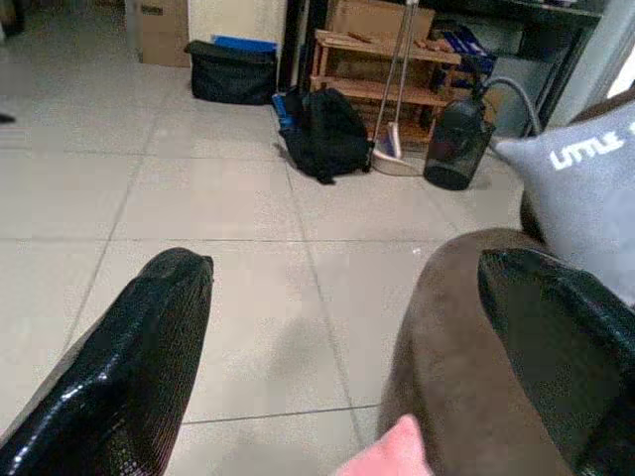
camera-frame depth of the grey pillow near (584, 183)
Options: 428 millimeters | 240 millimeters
428 millimeters
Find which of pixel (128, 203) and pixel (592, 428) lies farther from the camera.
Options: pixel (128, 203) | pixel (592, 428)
pixel (128, 203)
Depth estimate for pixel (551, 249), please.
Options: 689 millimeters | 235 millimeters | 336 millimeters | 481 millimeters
481 millimeters
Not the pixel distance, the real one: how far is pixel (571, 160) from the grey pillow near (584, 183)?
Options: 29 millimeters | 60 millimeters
29 millimeters
